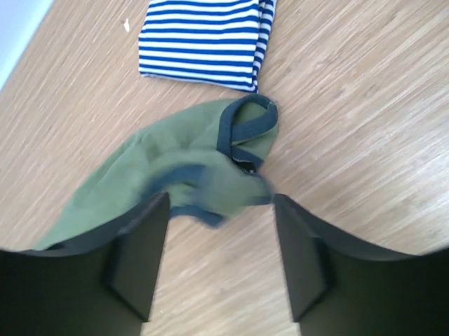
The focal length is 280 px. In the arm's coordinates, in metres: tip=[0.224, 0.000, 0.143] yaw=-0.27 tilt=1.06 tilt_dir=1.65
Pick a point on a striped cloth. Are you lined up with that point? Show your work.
Striped cloth: pixel (200, 41)
Spot straight below the gripper: (294, 196)
Offset right in the picture: about -0.088 m
Offset up in the picture: about 0.163 m
Picture right, in the arm's axes = (cos(yaw), sin(yaw)) = (cos(-0.27), sin(-0.27)) = (0.964, -0.267)
Picture up, in the arm's axes = (-sin(yaw), cos(yaw)) = (0.267, 0.964)
Move = offset right * picture right + offset up * picture up = -0.088 * (0.964, -0.267) + 0.163 * (0.267, 0.964) = (-0.041, 0.181) m
Target = tip + move = (0.224, 0.000) + (-0.041, 0.181) = (0.183, 0.181) m
Length of the move = sqrt((-0.041)^2 + 0.181^2) = 0.186 m
Lined up (within 0.02 m)? 0.186 >= 0.02, so no
